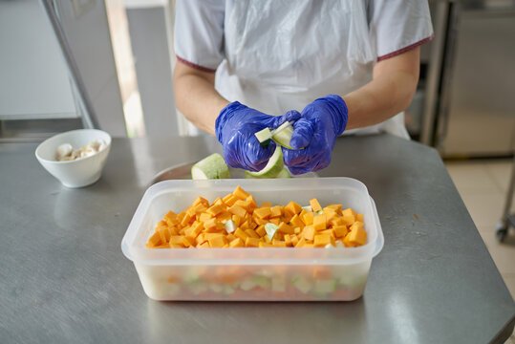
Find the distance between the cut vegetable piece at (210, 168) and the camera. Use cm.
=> 104.3 cm
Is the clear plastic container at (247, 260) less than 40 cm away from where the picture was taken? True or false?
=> false
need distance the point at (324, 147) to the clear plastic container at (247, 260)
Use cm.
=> 21.4 cm
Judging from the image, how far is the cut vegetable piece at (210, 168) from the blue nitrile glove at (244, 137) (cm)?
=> 12.0 cm
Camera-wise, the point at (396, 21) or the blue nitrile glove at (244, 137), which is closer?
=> the blue nitrile glove at (244, 137)
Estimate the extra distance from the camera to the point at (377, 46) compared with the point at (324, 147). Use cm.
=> 22.4 cm
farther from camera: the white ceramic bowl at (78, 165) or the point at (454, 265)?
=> the white ceramic bowl at (78, 165)
